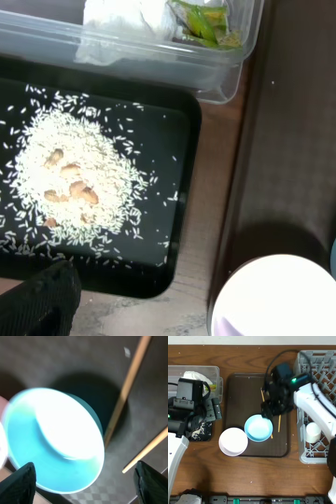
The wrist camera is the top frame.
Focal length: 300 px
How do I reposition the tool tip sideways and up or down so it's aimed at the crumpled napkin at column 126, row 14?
left 80 mm, up 78 mm
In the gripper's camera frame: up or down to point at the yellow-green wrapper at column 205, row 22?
up
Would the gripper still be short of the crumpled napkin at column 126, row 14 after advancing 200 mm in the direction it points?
yes
